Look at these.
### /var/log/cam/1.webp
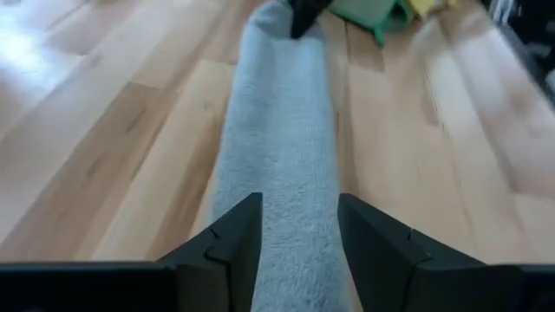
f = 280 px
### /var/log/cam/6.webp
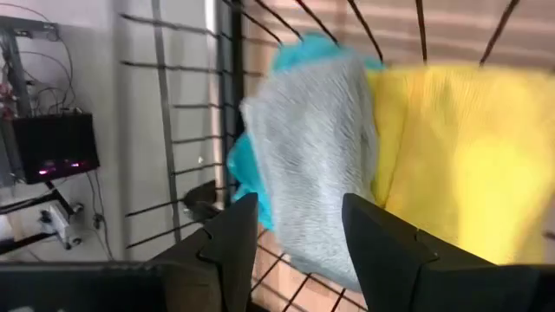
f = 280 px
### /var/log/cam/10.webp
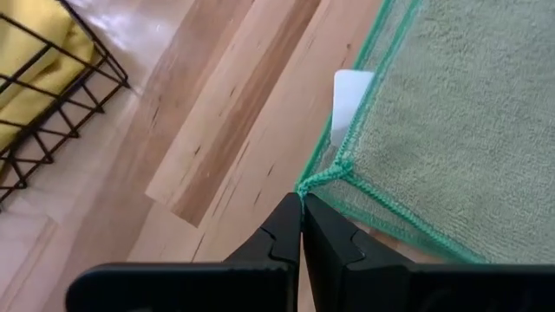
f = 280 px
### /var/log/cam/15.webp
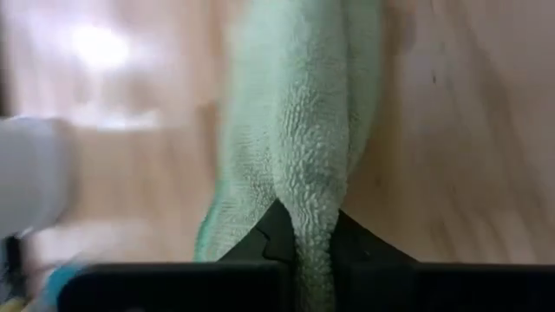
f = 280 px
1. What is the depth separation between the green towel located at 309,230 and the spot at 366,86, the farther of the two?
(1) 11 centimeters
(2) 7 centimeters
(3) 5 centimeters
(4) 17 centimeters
(2)
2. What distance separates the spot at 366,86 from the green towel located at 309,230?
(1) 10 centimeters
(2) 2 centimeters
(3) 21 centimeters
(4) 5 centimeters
(1)
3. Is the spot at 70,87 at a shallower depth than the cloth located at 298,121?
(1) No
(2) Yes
(1)
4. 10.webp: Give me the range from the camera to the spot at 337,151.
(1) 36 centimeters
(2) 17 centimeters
(2)
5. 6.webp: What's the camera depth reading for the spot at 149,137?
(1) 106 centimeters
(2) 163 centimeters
(2)
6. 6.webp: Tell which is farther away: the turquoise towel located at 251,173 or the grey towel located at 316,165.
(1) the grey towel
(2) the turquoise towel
(2)
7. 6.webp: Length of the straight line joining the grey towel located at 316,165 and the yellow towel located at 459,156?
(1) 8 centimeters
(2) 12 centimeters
(1)
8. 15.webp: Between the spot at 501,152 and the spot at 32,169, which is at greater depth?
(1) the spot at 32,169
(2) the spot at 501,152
(1)
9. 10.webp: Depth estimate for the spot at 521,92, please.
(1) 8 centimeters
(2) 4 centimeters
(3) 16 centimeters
(3)
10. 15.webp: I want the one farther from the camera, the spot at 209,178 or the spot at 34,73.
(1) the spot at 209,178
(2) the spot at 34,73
(2)
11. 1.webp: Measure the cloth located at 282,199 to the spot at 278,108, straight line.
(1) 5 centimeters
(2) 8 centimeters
(2)
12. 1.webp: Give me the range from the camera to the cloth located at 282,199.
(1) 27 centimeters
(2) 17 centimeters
(2)
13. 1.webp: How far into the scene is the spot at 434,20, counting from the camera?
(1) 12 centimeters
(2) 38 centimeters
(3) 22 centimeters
(2)
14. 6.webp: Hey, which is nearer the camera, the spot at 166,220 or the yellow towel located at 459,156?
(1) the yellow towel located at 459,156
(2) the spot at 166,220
(1)
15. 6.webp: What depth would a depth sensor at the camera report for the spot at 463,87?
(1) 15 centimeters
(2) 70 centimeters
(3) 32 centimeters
(1)
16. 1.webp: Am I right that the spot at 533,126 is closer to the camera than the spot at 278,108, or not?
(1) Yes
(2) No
(2)
